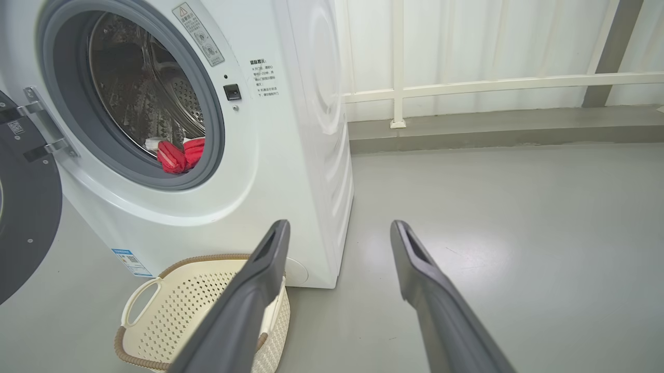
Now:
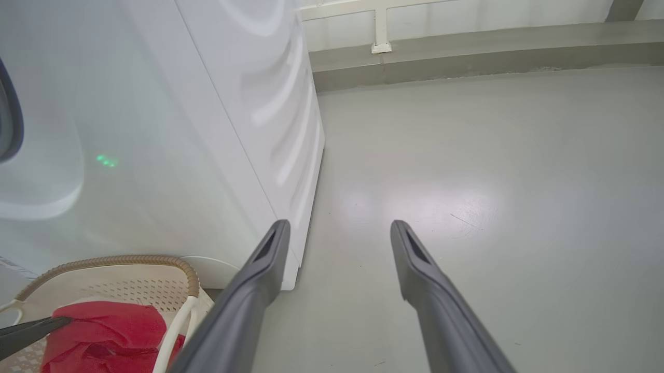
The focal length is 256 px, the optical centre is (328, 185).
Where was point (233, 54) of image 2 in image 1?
[322, 145]
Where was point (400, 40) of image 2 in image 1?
[413, 117]
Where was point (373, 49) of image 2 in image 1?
[392, 125]
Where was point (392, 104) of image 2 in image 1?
[406, 166]
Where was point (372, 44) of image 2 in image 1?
[391, 121]
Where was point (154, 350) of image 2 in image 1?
hidden
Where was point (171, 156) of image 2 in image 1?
[295, 193]
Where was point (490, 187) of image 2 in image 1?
[477, 230]
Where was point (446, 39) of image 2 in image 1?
[450, 118]
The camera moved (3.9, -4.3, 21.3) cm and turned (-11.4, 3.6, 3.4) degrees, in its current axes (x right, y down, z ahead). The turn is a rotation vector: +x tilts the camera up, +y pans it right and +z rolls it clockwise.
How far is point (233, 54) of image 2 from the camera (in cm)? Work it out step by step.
In image 1: (322, 145)
Lens distortion: small
With the camera's turn undone = (322, 145) rotated by (11.4, -3.6, -3.4) degrees = (301, 91)
Disparity in x = 301 - 233 = 68 px
Pixels from centre = 301 - 328 = -27 px
Depth = (focal length × move right - pixels from centre × move ahead) / disparity = (256 × 3.9 - (-27) × 21.3) / 68 = (998.4 - (-575.1)) / 68 = 1573.5 / 68 = 23.1 cm
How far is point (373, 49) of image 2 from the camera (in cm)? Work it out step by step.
In image 1: (392, 125)
Lens distortion: small
With the camera's turn undone = (392, 125) rotated by (11.4, -3.6, -3.4) degrees = (374, 66)
Disparity in y = 66 - 49 = 17 px
Pixels from centre = 66 - 185 = -119 px
Depth = (focal length × move down - pixels from centre × move ahead) / disparity = (256 × (-4.3) - (-119) × 21.3) / 17 = (-1100.8 - (-2534.7)) / 17 = 1433.9 / 17 = 84.3 cm
